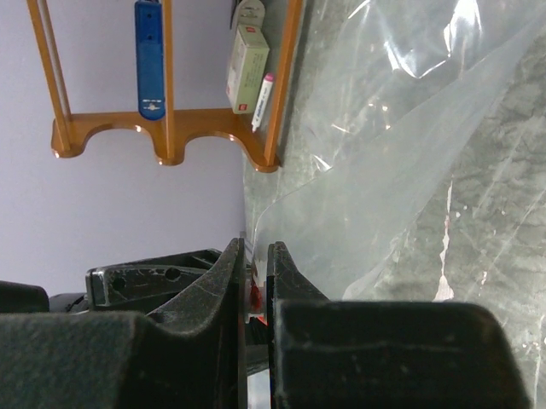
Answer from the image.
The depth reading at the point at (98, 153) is 65.1 cm.
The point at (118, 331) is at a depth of 3.3 cm.
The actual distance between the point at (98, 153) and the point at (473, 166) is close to 60.2 cm.
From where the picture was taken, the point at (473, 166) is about 25.3 cm away.
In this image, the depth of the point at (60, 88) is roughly 48.8 cm.
